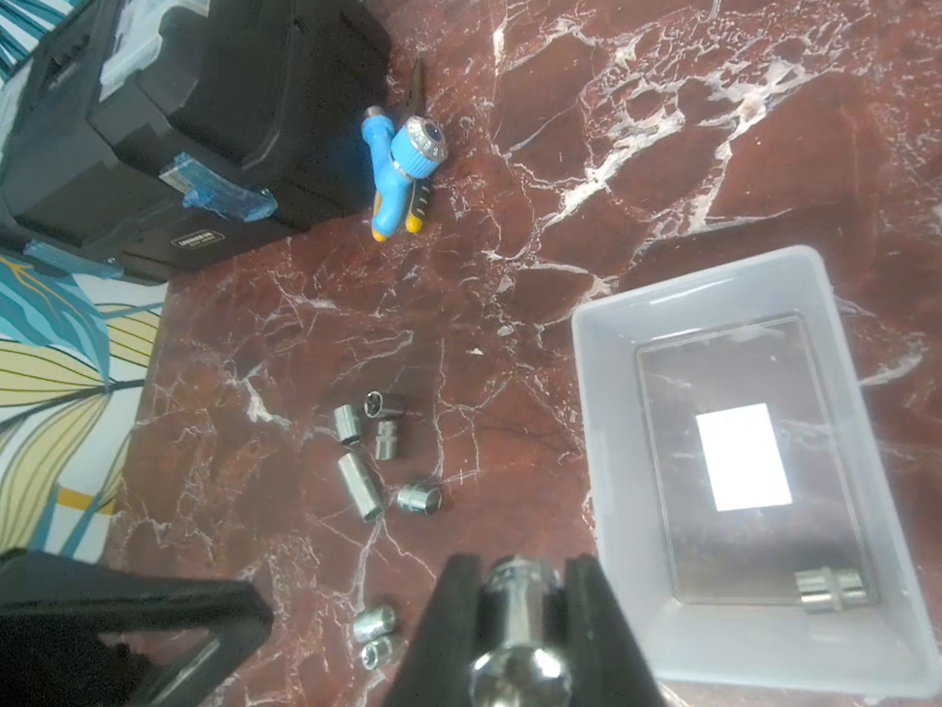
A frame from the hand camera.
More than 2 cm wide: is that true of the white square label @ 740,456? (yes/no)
yes
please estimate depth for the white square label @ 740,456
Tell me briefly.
Roughly 26.0 cm from the viewpoint.
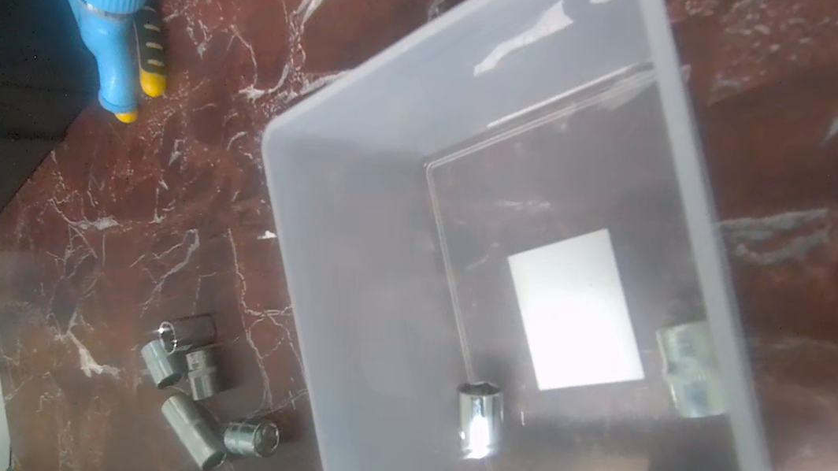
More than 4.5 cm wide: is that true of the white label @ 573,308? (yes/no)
no
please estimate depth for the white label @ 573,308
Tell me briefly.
Roughly 17.8 cm from the viewpoint.
